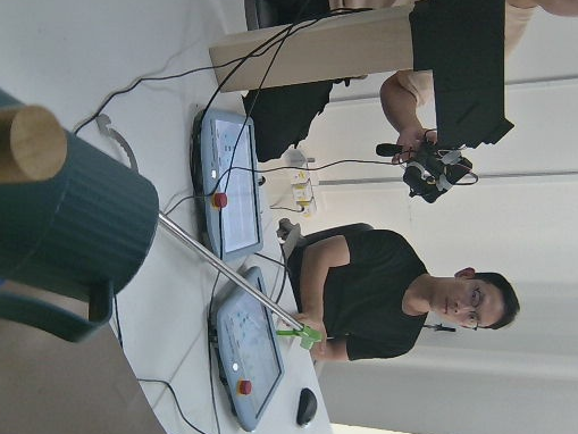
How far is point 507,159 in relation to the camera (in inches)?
92.38

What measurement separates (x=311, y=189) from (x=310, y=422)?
4.600 ft

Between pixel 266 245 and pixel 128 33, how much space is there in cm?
61.6

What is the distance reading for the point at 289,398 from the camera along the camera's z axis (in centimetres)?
140.5

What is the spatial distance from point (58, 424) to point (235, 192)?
631 mm

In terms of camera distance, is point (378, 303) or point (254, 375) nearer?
point (254, 375)

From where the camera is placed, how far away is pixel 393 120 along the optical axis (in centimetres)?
137.4

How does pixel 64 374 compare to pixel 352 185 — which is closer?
pixel 64 374

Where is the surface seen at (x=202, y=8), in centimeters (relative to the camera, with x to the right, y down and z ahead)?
(-17.2, -41.5, 105.4)

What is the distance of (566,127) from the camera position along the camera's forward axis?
220.5cm

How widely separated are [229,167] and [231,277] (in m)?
0.226

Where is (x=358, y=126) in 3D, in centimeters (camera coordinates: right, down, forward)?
(32.5, -42.5, 250.5)

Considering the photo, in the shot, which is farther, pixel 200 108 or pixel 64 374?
pixel 200 108

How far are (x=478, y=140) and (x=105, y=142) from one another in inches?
26.51

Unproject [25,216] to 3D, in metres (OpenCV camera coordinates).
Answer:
(-0.115, 0.000, 0.226)

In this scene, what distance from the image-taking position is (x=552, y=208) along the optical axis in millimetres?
2386

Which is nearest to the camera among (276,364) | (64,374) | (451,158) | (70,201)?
(70,201)

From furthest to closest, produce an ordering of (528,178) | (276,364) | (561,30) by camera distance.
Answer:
(528,178) > (561,30) > (276,364)

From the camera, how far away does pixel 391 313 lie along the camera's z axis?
1.757m

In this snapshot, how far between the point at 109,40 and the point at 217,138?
29.9 cm

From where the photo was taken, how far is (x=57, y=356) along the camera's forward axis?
1.801 ft

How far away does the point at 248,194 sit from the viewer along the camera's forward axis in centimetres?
115.3

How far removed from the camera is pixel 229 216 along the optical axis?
1.069 meters
